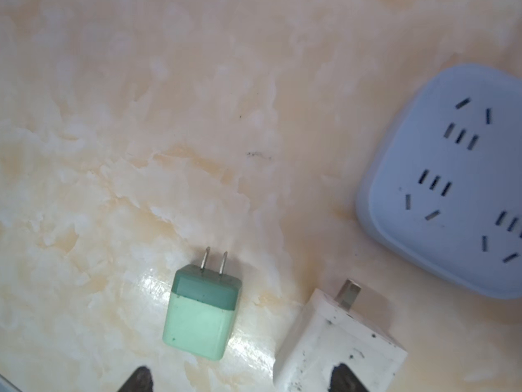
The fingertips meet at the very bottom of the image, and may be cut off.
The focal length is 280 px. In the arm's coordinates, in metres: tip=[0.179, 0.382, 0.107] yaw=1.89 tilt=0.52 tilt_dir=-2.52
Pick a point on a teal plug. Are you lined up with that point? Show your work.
Teal plug: pixel (204, 293)
Where the gripper would land: (259, 307)
Gap right in the image ≈ -0.030 m
Gap up in the image ≈ 0.014 m
Image right, in the arm's axes = (cos(yaw), sin(yaw)) = (cos(1.89), sin(1.89)) = (-0.314, 0.949)
Image up, in the arm's axes = (-sin(yaw), cos(yaw)) = (-0.949, -0.314)
Move = gap right × image right + gap up × image up = -0.030 × (-0.314, 0.949) + 0.014 × (-0.949, -0.314) = (-0.004, -0.033) m
Target = tip + move = (0.179, 0.382) + (-0.004, -0.033) = (0.175, 0.349) m
Distance to move = √((-0.004)² + (-0.033)²) = 0.033 m
Lined up (within 0.02 m)? 0.033 ≥ 0.02, so no
